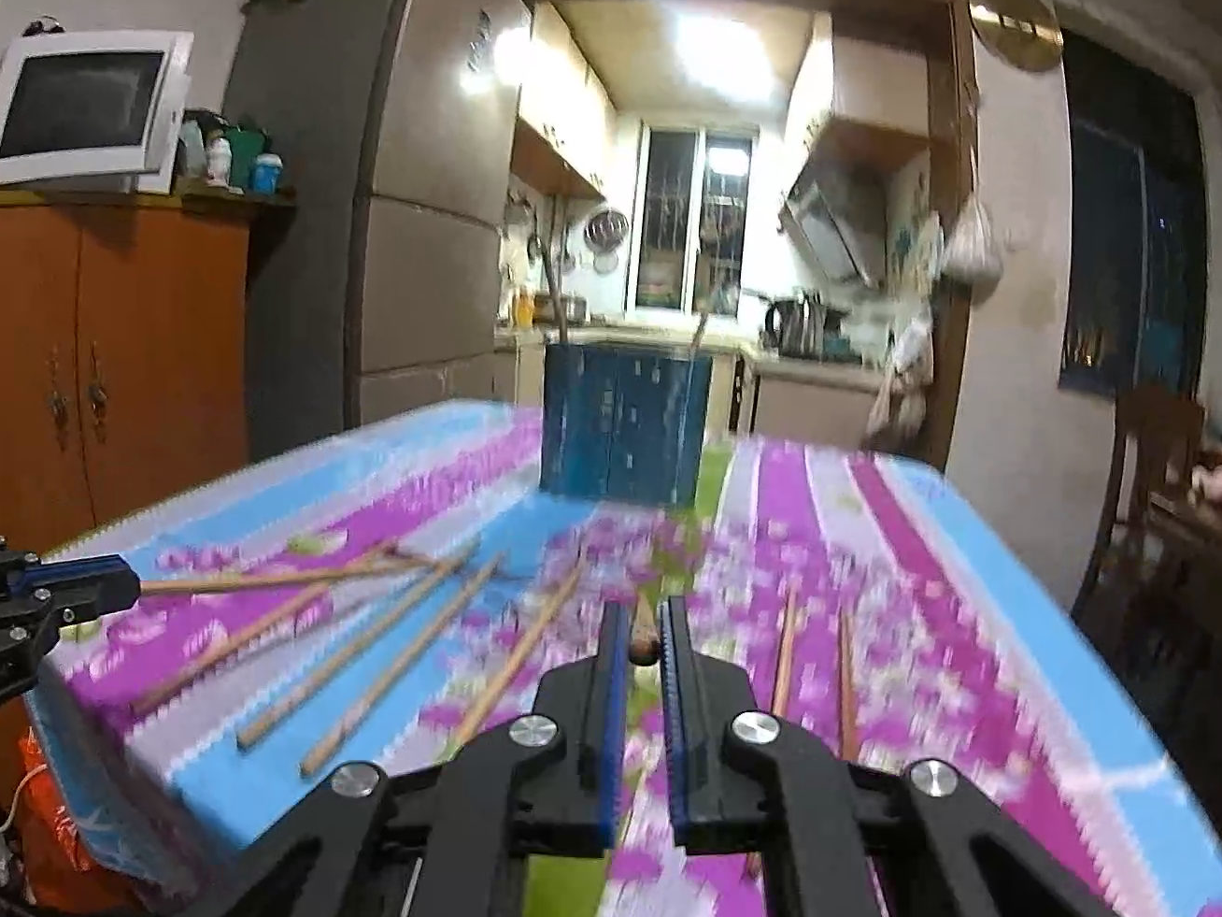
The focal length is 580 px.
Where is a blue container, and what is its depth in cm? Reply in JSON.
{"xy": [623, 408], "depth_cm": 49.2}
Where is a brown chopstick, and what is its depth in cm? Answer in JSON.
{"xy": [561, 594], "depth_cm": 35.0}
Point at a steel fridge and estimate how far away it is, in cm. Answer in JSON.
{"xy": [369, 75], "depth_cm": 83.0}
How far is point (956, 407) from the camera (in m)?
1.467
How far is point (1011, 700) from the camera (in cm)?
26.1
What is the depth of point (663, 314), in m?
3.764
